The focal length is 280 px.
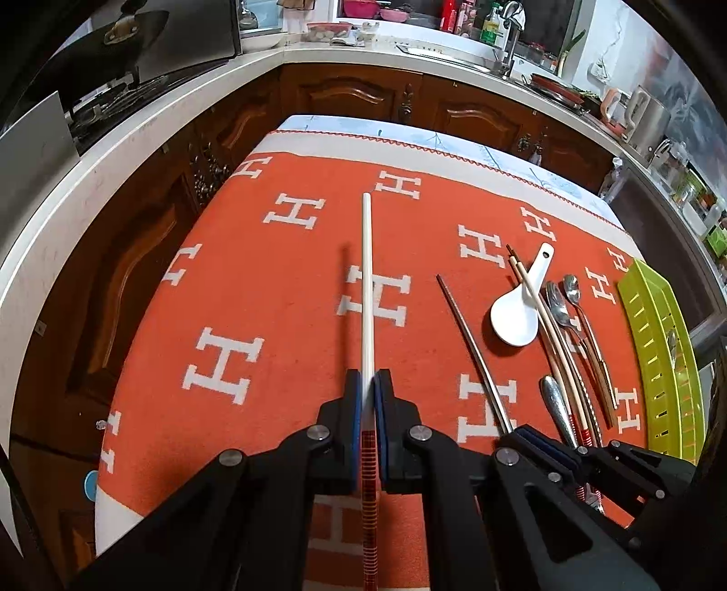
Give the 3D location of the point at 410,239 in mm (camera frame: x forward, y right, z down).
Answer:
(228, 41, -58)

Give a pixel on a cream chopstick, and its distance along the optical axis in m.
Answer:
(367, 282), 0.152 m

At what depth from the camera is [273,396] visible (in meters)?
0.15

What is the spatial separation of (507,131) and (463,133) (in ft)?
0.44

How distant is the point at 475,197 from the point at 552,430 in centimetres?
24.6

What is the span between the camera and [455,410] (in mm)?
156

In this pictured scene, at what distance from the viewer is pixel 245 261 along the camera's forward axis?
199mm

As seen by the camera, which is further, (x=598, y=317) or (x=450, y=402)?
(x=598, y=317)

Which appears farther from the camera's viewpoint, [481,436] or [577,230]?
[577,230]

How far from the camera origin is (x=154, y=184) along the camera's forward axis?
0.23m

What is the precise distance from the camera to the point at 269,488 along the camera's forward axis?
5.6 centimetres

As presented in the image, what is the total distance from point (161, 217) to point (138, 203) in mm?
54

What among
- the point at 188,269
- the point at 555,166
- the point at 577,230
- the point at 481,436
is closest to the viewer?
the point at 481,436

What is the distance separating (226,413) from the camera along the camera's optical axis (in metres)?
0.14

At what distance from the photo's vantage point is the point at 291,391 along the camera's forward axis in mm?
153

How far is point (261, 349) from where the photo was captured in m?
0.16

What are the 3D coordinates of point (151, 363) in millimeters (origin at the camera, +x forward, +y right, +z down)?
(147, -142, 37)

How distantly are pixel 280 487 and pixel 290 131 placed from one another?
1.340ft
